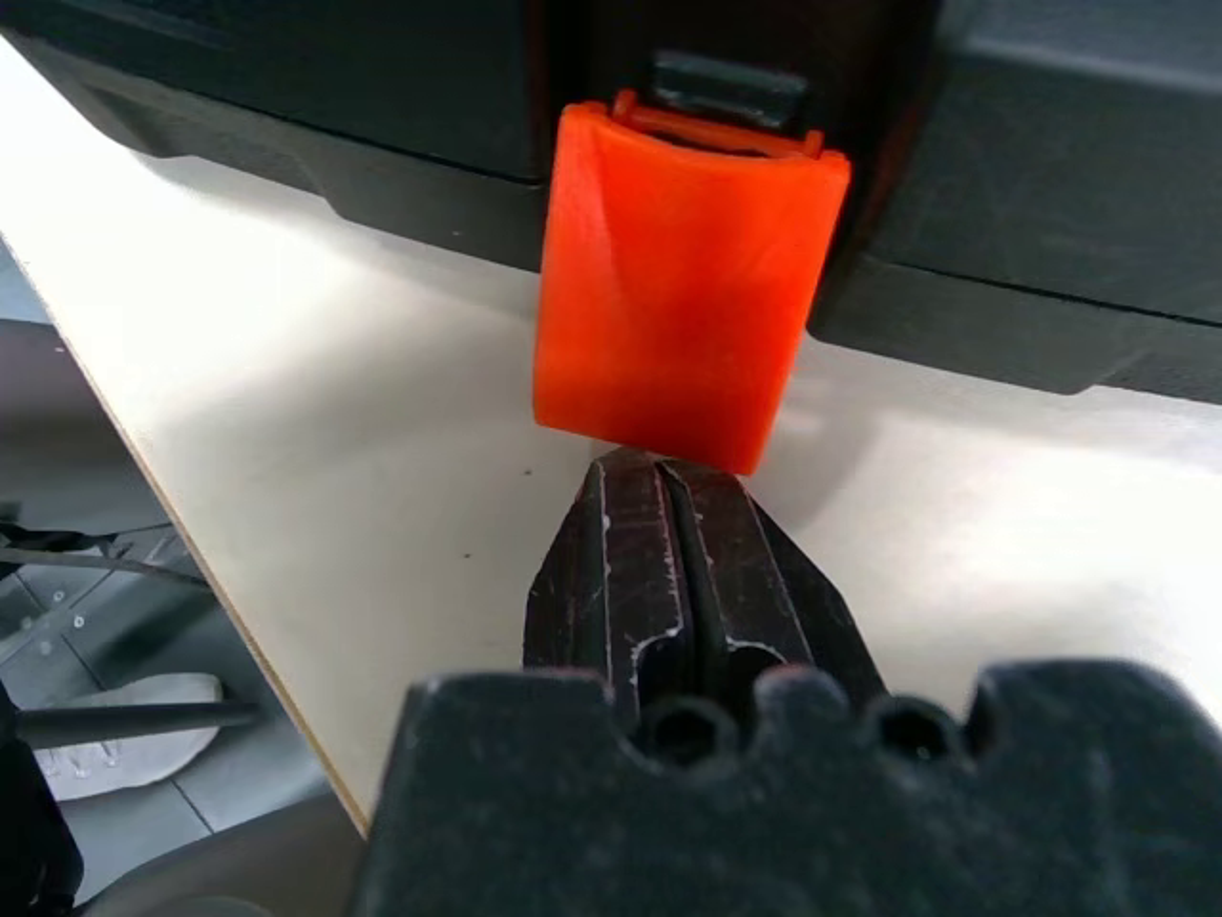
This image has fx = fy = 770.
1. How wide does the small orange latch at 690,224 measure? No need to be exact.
0.03m
